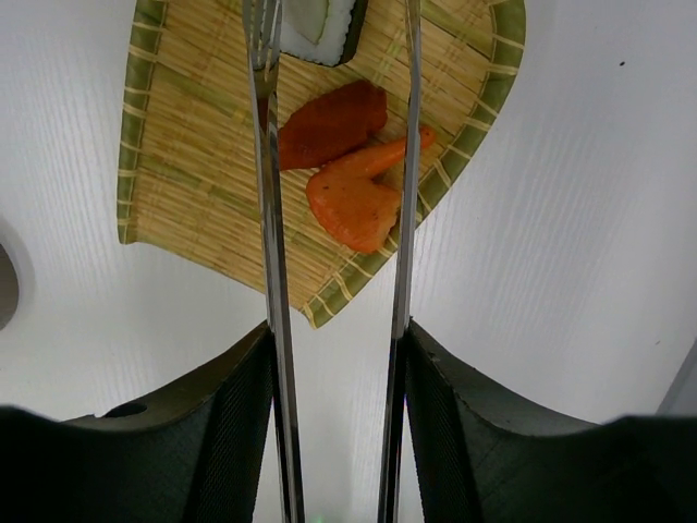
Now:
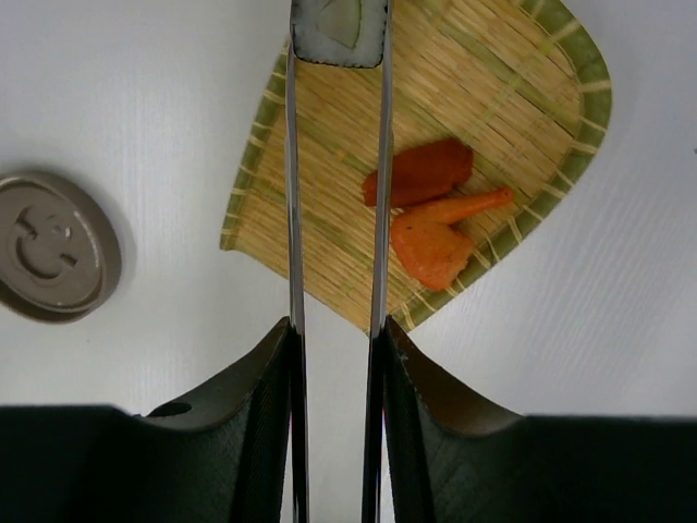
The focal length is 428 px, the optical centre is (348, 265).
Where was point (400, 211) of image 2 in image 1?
[314, 171]
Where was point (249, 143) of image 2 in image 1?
[125, 113]
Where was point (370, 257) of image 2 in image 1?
[292, 228]
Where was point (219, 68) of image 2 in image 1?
[77, 28]
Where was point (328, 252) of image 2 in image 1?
[244, 228]
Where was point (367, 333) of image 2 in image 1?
[304, 313]
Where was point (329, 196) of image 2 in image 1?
[234, 165]
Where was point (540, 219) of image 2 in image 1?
[468, 158]
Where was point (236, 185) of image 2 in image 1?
[122, 166]
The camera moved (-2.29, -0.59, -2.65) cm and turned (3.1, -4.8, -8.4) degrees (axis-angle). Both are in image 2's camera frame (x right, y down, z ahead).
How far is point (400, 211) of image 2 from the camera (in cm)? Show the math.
Match in image 1: (314, 171)
Lens distortion: small
Without the rotation = (314, 171) rotated by (-3.1, 4.8, 8.4) degrees = (362, 194)
Shift in x = 362 - 400 = -38 px
Pixels from centre = 362 - 348 = 14 px
Depth = (focal length × move right - pixels from centre × move ahead) / shift = (428 × (-2.29) - 14 × (-2.65)) / (-38) = (-980.12 - (-37.1)) / (-38) = -943.02 / (-38) = 24.8 cm
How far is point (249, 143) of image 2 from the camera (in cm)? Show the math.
Match in image 1: (125, 113)
Lens distortion: small
Without the rotation = (125, 113) rotated by (-3.1, 4.8, 8.4) degrees = (194, 117)
Shift in x = 194 - 249 = -55 px
Pixels from centre = 194 - 348 = -154 px
Depth = (focal length × move right - pixels from centre × move ahead) / shift = (428 × (-2.29) - (-154) × (-2.65)) / (-55) = (-980.12 - 408.1) / (-55) = -1388.22 / (-55) = 25.2 cm
